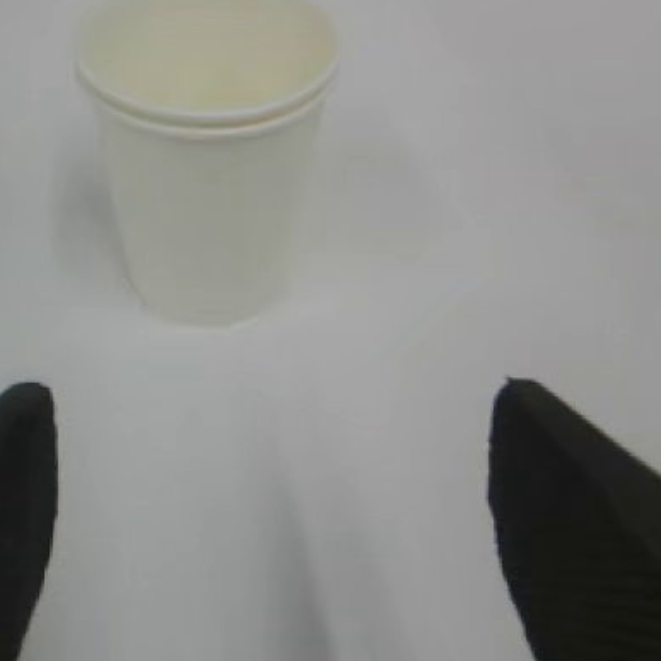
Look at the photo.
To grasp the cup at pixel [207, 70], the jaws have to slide left.
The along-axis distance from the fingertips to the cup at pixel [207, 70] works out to 16.4 centimeters.
